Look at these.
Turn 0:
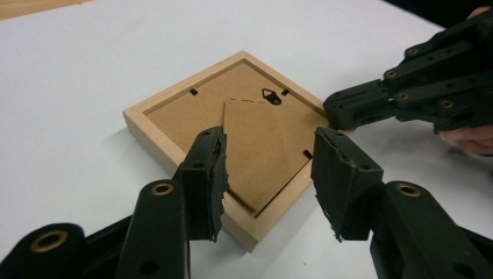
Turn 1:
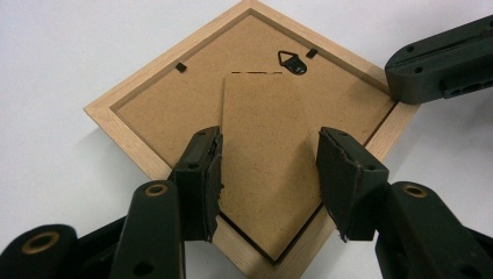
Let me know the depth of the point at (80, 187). Close to 5.3 in.
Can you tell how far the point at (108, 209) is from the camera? The camera is 5.1 in from the point at (108, 209).
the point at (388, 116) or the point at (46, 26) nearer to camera The point at (388, 116) is in front.
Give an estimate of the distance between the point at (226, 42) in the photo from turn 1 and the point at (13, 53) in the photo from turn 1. It's about 6.4 in.
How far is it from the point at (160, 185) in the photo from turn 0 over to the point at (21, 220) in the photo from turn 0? roughly 5.4 in
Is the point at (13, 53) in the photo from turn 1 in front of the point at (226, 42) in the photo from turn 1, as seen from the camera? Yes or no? No.
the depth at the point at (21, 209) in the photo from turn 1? Roughly 5.1 in from the viewpoint.
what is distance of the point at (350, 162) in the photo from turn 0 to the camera Close to 3.0 in.
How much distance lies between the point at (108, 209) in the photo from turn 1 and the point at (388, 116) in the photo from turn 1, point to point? Approximately 5.7 in.
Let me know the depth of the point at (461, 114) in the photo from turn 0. It's roughly 6.0 in from the lens.
